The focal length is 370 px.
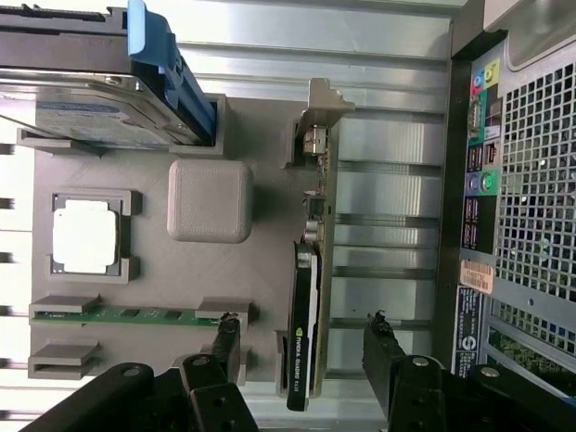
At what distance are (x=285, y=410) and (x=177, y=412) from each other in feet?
0.701

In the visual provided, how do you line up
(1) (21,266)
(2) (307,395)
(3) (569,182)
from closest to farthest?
(3) (569,182), (2) (307,395), (1) (21,266)

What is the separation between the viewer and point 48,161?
0.852ft

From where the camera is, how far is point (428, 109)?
27.5cm

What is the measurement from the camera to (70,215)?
0.247m

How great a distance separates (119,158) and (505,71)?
0.854 feet

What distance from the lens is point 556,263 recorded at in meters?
0.175

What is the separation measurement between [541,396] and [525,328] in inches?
5.47

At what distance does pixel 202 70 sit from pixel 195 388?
0.238 m

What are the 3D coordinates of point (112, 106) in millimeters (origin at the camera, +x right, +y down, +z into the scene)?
(-70, -44, 144)

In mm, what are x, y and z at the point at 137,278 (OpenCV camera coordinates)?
(-110, 46, 266)

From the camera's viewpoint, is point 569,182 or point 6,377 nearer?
point 569,182

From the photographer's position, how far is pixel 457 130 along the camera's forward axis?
0.842ft

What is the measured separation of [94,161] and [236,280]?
0.438ft

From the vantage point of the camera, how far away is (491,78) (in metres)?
0.233

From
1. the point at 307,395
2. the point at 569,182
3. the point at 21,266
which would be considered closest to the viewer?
the point at 569,182

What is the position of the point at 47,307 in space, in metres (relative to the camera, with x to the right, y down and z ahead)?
(-0.160, 0.061, 0.240)

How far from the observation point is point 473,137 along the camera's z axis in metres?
0.246

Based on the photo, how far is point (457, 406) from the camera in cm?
9.0

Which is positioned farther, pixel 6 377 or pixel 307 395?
pixel 6 377

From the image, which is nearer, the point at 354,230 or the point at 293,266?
the point at 293,266

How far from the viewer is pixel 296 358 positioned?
196 millimetres

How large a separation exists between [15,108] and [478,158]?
260 millimetres
